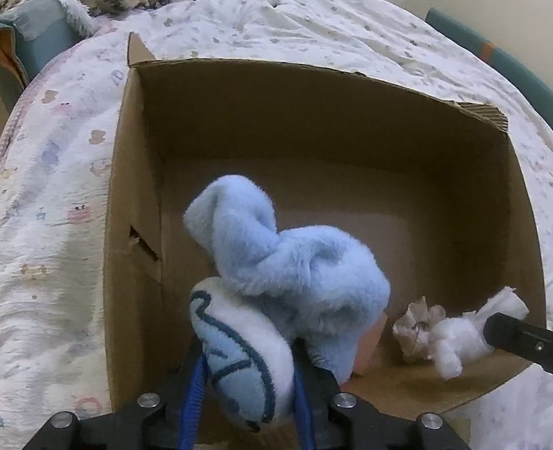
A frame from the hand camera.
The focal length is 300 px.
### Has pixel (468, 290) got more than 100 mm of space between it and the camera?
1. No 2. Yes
2.

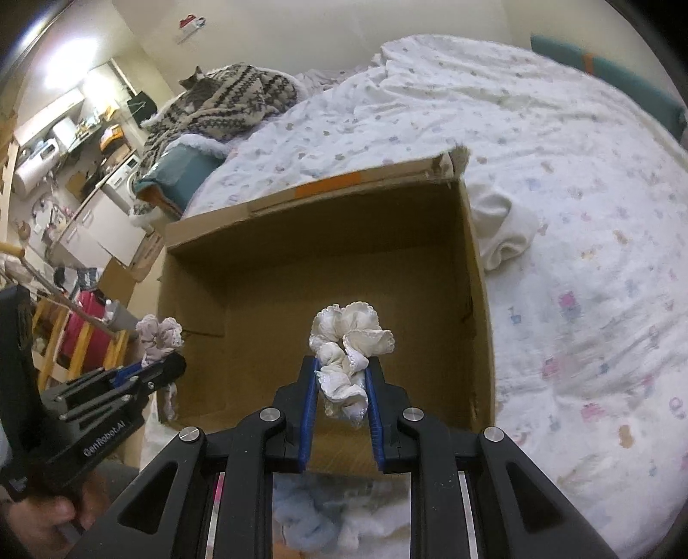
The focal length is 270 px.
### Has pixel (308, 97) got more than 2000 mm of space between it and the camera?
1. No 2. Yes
1.

